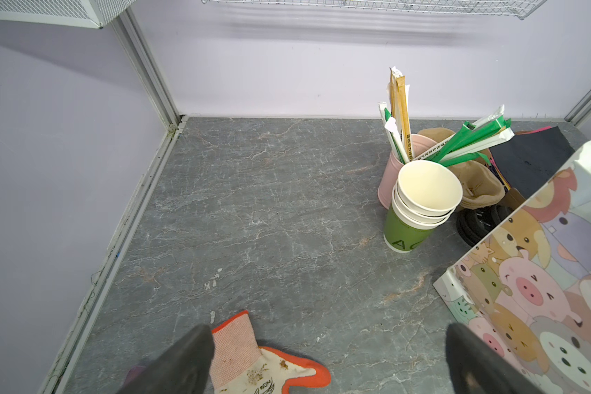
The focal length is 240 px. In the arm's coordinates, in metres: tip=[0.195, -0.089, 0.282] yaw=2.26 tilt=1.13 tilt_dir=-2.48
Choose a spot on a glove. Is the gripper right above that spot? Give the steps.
Glove: at (253, 372)
Spot straight below the gripper: (308, 382)
Error right in the picture ≈ -0.070 m
Error up in the picture ≈ 0.010 m
Picture right, in the arm's axes = (cos(yaw), sin(yaw)) = (cos(2.26), sin(2.26)) = (-0.636, 0.772)
Picture up, in the arm's axes = (-sin(yaw), cos(yaw)) = (-0.772, -0.636)
Move = error right × picture right + error up × picture up = -0.070 × (-0.636, 0.772) + 0.010 × (-0.772, -0.636) = (0.037, -0.060) m
Target = tip + move = (0.195, -0.089) + (0.037, -0.060) = (0.232, -0.149) m
Length of the move = √(0.037² + (-0.060)²) = 0.070 m
Lined up (within 0.02 m)? 0.070 ≥ 0.02, so no
